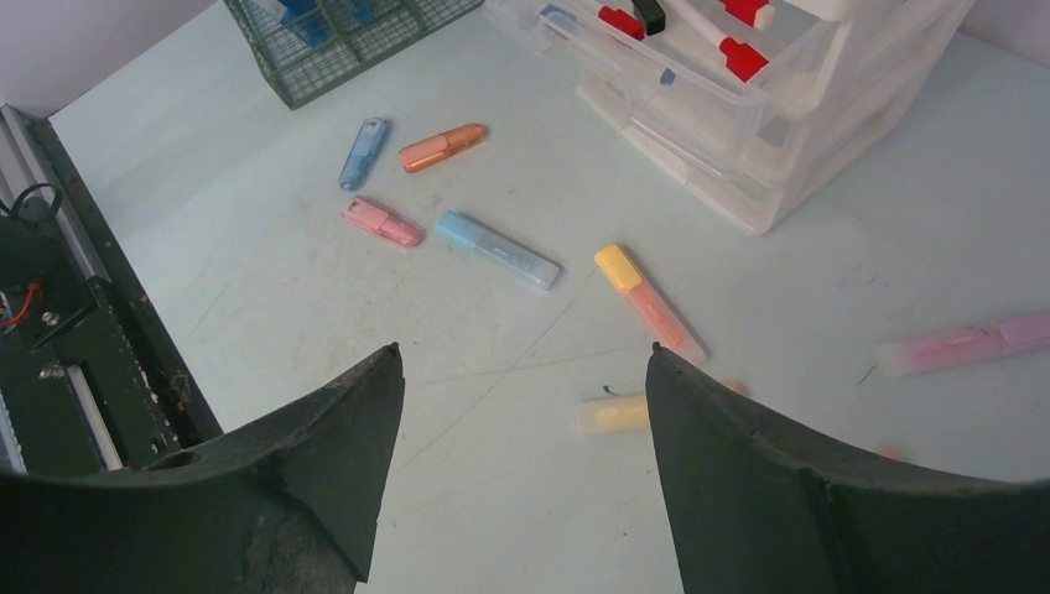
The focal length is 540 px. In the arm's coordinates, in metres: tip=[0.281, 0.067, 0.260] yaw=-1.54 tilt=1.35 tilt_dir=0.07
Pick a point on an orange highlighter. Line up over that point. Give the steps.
Orange highlighter: at (425, 154)
Where the gripper would land: (589, 477)
Error right in the picture ≈ -0.141 m
Error up in the picture ≈ 0.295 m
Picture right, in the arm's axes = (cos(yaw), sin(yaw)) = (cos(-1.54), sin(-1.54)) = (0.031, -1.000)
Picture up, in the arm's axes = (-sin(yaw), cos(yaw)) = (1.000, 0.031)
Move = error right × picture right + error up × picture up = -0.141 × (0.031, -1.000) + 0.295 × (1.000, 0.031) = (0.291, 0.150) m
Goal = tip + move = (0.281, 0.067) + (0.291, 0.150) = (0.572, 0.217) m
Distance to move = √(0.291² + 0.150²) = 0.327 m
Already lined up (within 0.02 m)? 0.327 ≥ 0.02, so no
